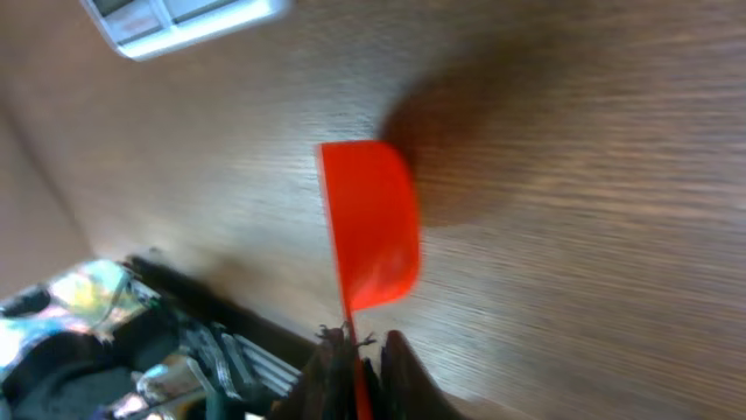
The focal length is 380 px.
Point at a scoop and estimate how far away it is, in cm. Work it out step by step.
Pixel: (366, 181)
Endpoints: (359, 142), (388, 303)
Size in the image = √((388 - 359)² + (303 - 142)²) = 164 px
True size ≈ 4.9 cm
Depth = focal length × true size / size in the image = 380 × 4.9 / 164 = 11.4 cm
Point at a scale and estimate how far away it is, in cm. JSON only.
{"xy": [148, 28], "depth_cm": 18.7}
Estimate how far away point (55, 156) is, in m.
0.595
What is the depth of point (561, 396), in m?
0.150
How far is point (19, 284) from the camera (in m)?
0.749
